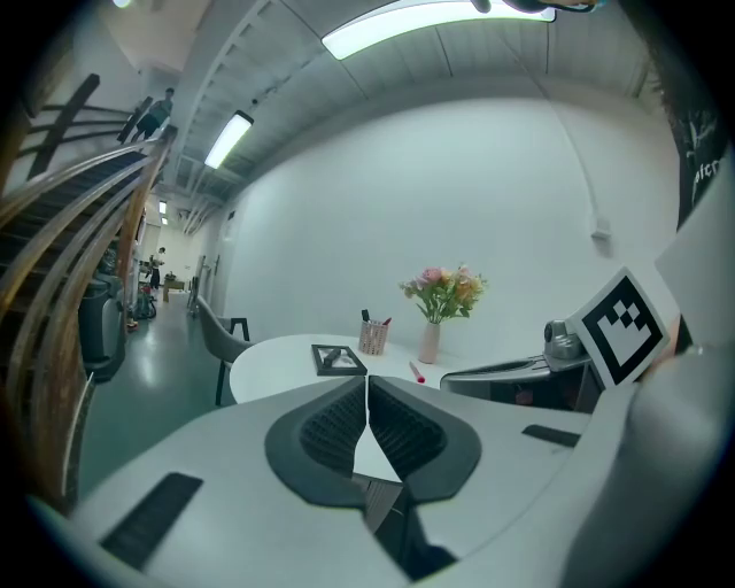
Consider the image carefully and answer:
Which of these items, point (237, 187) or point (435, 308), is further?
point (237, 187)

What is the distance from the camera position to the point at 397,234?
0.811 m

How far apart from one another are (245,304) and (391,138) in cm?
189.7

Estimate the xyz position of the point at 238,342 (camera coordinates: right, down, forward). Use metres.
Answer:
(-0.577, 0.246, 0.666)

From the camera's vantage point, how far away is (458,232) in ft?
2.196

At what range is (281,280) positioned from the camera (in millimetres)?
1239

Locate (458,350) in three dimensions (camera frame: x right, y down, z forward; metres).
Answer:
(0.370, 0.246, 0.617)

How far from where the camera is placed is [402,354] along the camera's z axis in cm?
57.0

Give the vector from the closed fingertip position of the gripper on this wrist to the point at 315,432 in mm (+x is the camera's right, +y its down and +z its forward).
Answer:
(-30, 11, -47)

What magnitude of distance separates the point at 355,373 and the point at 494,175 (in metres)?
0.970

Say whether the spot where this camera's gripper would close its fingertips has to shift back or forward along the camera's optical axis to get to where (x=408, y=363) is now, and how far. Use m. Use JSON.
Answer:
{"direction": "forward", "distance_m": 0.380}

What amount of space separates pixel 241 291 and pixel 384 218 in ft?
5.424

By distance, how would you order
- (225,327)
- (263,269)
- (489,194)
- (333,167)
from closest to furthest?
(489,194)
(225,327)
(333,167)
(263,269)

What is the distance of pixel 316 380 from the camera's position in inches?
12.52

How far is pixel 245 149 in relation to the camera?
1735mm

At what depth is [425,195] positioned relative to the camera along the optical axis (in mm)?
759

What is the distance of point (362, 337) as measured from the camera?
1.761 feet

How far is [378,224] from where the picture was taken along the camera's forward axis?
87.2 cm

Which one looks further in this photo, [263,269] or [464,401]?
[263,269]

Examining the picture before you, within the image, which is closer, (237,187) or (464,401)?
(464,401)

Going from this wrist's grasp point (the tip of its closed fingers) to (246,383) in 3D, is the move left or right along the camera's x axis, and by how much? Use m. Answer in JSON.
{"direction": "left", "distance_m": 0.218}

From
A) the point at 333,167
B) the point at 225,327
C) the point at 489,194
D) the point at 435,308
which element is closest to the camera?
the point at 435,308

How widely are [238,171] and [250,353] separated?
10.328 ft

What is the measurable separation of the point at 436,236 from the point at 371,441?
752mm

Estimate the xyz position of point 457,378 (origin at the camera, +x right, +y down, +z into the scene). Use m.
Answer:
(0.087, 0.084, 0.141)

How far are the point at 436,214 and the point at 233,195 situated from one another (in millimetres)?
3434

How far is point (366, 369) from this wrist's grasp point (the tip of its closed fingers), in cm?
30.8
